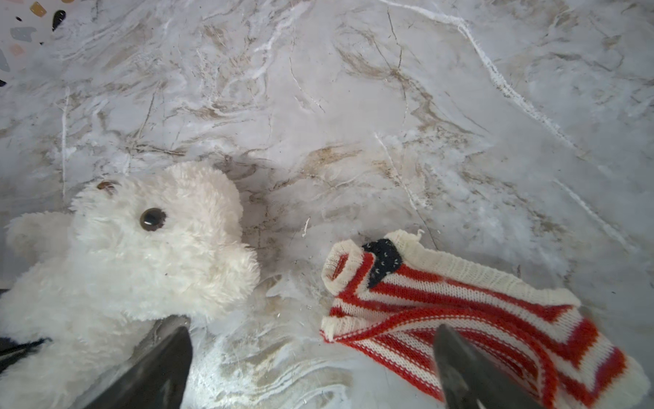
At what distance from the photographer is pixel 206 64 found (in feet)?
1.106

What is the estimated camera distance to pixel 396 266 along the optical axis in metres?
0.201

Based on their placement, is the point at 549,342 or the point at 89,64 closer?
the point at 549,342

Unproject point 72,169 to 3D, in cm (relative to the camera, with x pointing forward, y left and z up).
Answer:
(31.0, 34.1, 4.4)

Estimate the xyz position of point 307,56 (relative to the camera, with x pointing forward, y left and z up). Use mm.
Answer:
(314, 26, 180)

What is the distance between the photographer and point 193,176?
0.179 meters

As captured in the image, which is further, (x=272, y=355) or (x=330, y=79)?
(x=330, y=79)

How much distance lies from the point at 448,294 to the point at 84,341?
263 mm

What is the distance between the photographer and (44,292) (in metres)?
0.160

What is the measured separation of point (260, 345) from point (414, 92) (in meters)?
0.280

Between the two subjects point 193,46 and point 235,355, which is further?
point 193,46

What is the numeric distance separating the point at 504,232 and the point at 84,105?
556 millimetres

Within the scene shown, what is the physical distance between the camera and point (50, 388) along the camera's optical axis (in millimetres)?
151

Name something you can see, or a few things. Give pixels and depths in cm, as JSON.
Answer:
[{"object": "red-and-white striped sweater", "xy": [461, 315], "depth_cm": 18.9}]

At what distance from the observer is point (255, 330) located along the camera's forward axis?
0.217 m

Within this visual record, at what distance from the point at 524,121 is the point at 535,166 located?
45 millimetres

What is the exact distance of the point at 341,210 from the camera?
241 mm

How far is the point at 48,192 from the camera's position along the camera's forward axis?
0.998ft
